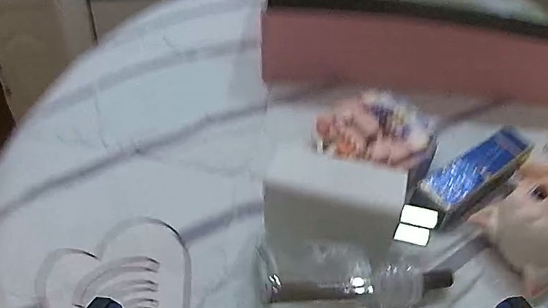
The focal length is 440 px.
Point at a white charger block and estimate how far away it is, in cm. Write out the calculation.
Location: (324, 198)
Edges: (264, 194), (397, 226)
Span in the image = √((397 − 264)² + (226 − 194)²) = 137 px
Real span ≈ 4.7 cm
Distance = focal length × real span ÷ span in the image = 440 × 4.7 ÷ 137 = 15.1 cm
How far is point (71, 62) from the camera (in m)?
0.995
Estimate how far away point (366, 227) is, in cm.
15.1
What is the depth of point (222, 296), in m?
0.147
